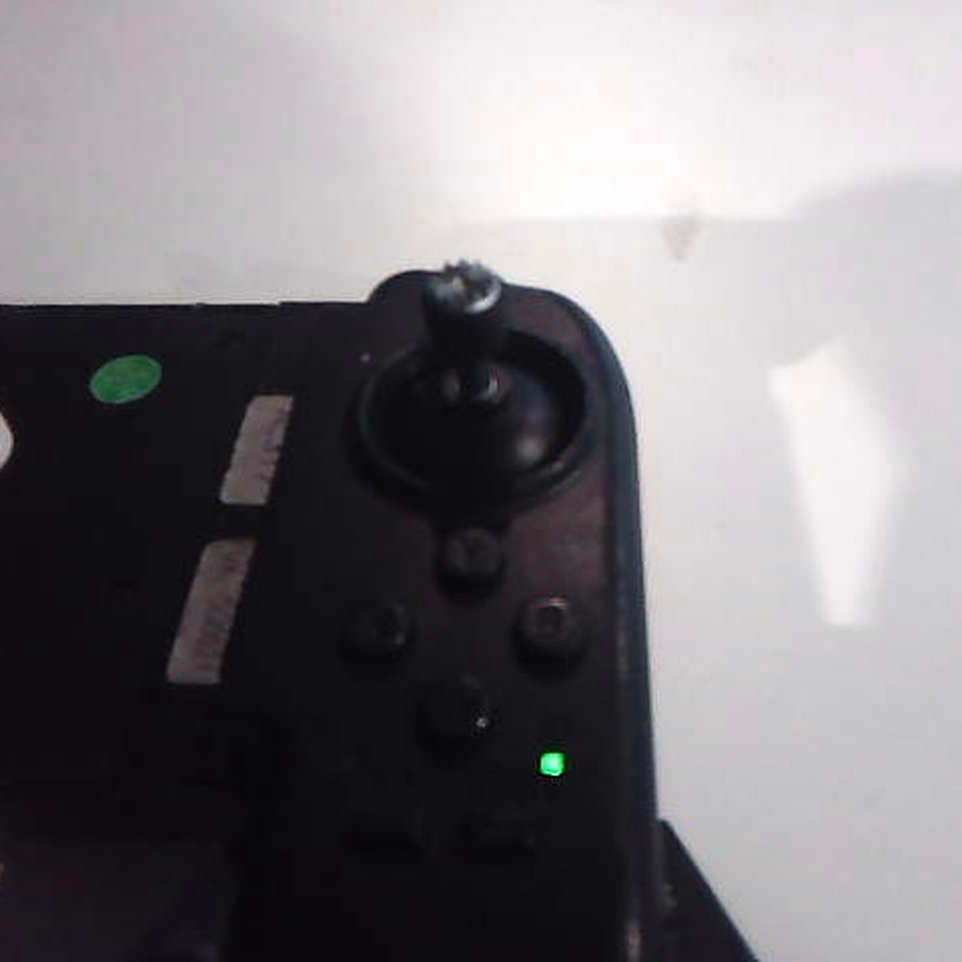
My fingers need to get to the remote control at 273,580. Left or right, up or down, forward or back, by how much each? Left: 0.019 m, up: 0.023 m, forward: 0.013 m
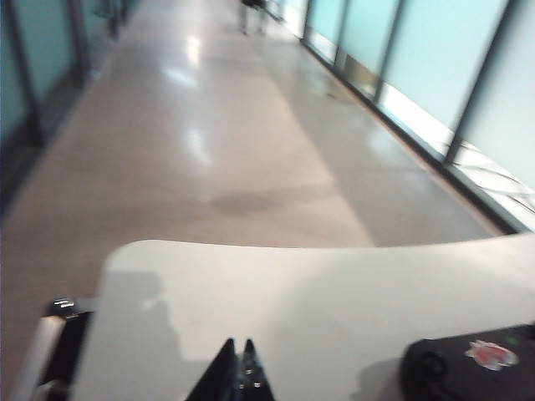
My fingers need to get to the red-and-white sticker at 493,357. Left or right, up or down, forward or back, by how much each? Right: 0.242 m, down: 0.264 m, forward: 0.214 m
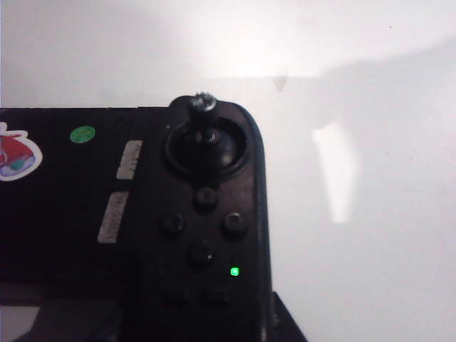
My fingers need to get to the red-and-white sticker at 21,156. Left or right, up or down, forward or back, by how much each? Left: 0.072 m, up: 0.021 m, forward: 0.045 m
